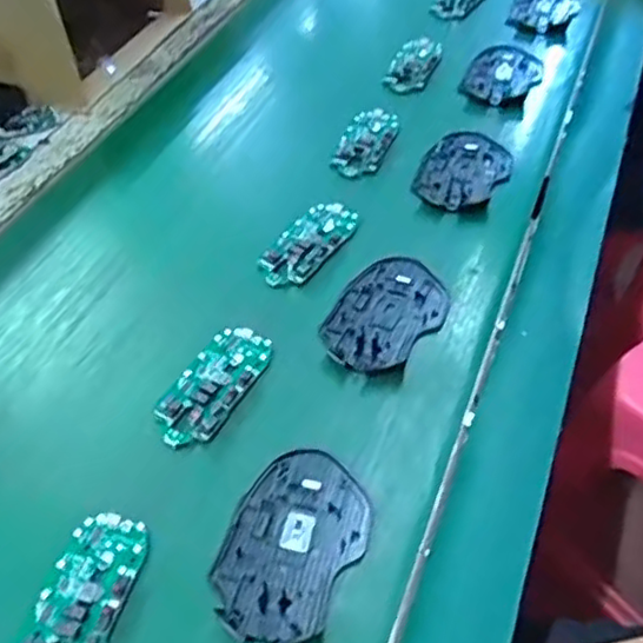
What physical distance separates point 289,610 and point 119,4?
68.8 centimetres

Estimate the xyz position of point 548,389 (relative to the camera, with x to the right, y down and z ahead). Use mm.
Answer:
(144, 43, 475)

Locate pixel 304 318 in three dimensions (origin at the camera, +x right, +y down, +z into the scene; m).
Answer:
(-0.012, -0.002, 0.527)

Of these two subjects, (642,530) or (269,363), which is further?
(642,530)

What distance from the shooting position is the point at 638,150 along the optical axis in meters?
0.993

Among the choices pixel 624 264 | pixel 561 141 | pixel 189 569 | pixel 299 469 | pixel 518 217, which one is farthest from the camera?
pixel 624 264

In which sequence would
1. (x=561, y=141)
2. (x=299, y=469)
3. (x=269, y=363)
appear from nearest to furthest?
1. (x=299, y=469)
2. (x=269, y=363)
3. (x=561, y=141)

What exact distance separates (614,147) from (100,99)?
491 millimetres

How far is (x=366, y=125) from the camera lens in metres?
0.692

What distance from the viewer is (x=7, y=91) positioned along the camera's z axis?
75.7cm

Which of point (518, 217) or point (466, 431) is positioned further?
point (518, 217)

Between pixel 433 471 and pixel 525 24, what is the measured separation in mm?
580

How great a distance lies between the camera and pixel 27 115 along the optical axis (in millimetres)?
724

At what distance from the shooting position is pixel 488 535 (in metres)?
0.410

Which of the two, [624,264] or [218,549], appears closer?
[218,549]

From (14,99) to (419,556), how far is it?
0.619 m

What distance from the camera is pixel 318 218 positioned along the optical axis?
0.608m

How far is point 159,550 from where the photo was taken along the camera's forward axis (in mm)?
413

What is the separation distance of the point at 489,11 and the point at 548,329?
504mm

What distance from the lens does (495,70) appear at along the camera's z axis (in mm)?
753

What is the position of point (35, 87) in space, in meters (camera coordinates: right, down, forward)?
(-0.287, -0.235, 0.738)

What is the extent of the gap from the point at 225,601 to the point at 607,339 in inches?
39.81

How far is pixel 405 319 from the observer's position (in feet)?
1.705
